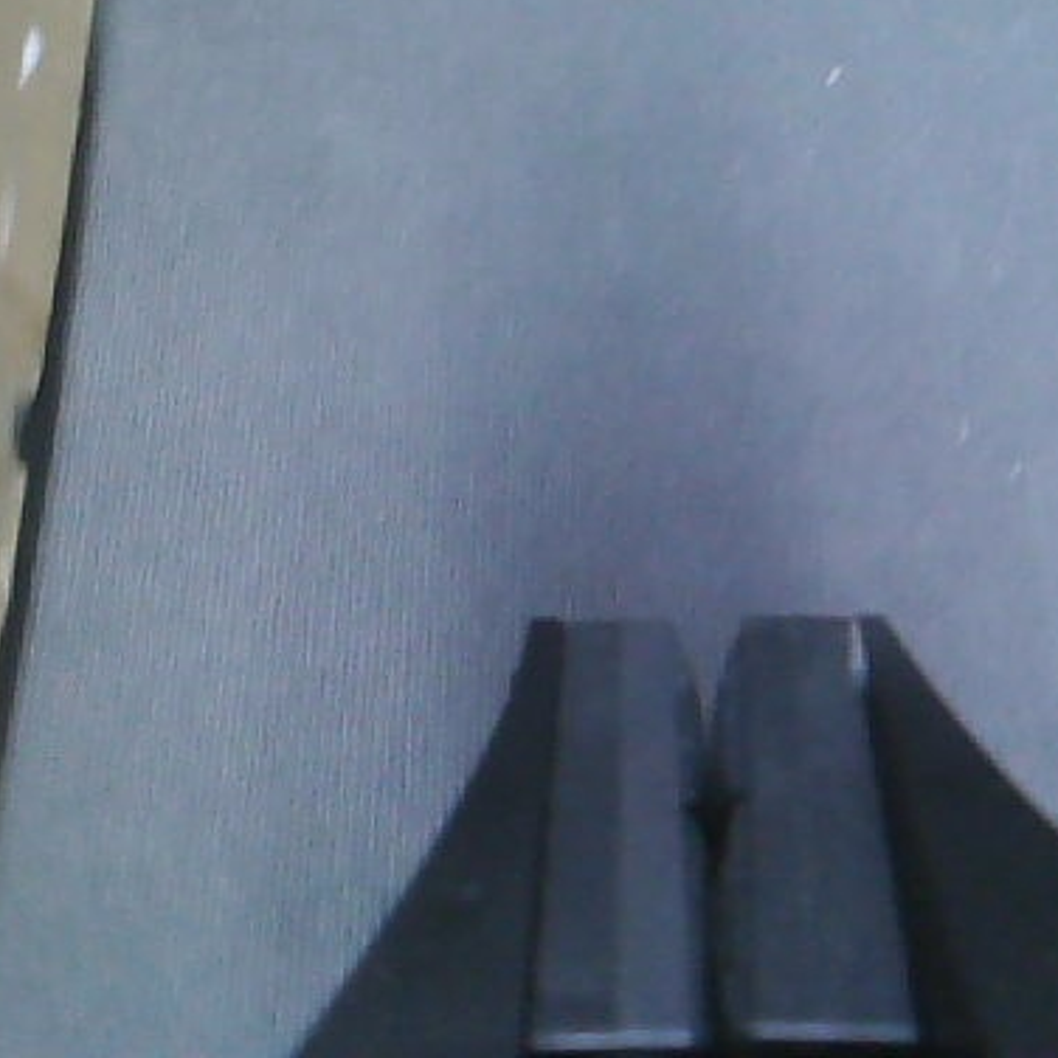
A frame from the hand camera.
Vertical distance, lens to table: 343 mm.
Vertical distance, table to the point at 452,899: 254 mm.
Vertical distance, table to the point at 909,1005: 258 mm.
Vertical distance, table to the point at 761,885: 252 mm.
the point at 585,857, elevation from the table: 251 mm.
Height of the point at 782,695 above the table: 240 mm.
